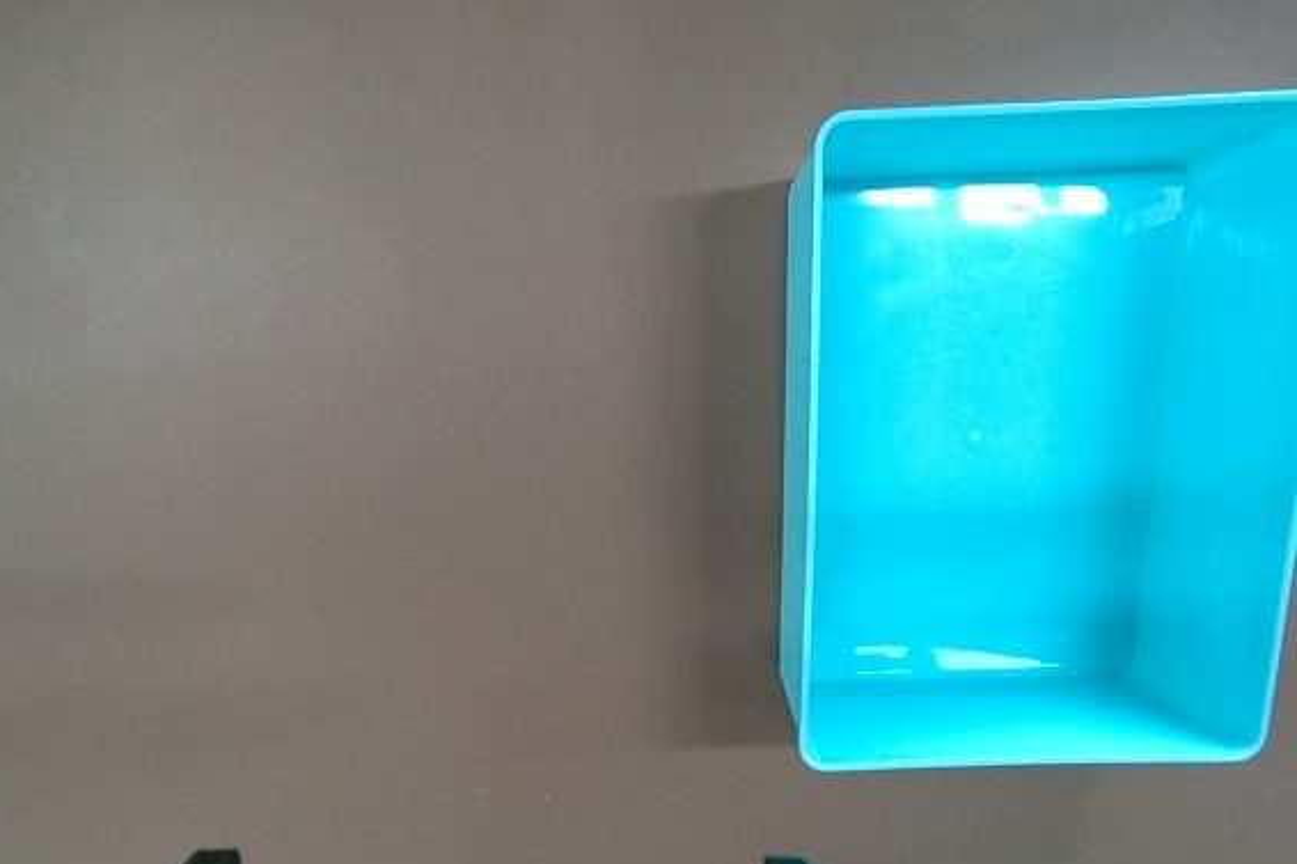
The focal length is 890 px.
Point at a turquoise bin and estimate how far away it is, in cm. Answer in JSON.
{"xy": [1039, 480], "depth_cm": 52.4}
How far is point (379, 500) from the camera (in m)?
0.538
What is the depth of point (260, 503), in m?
0.540
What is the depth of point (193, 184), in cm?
49.9
